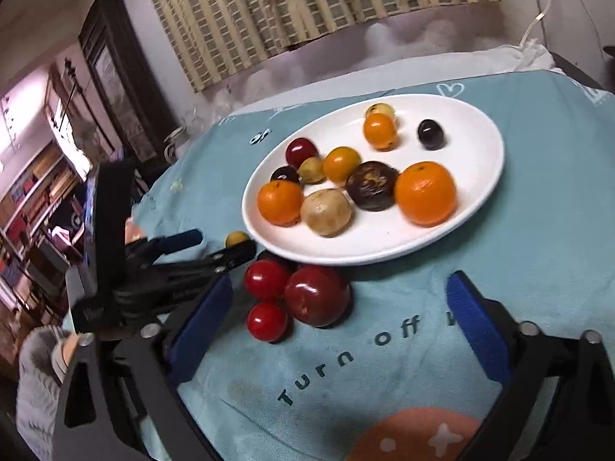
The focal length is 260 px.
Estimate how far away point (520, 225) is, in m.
0.153
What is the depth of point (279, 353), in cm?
15.3
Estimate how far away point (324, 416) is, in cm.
11.0
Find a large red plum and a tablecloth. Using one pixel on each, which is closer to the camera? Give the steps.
Large red plum: at (316, 296), depth: about 14.8 cm
Tablecloth: at (558, 262), depth: about 11.8 cm
Depths: 11.8 < 14.8
Answer: tablecloth
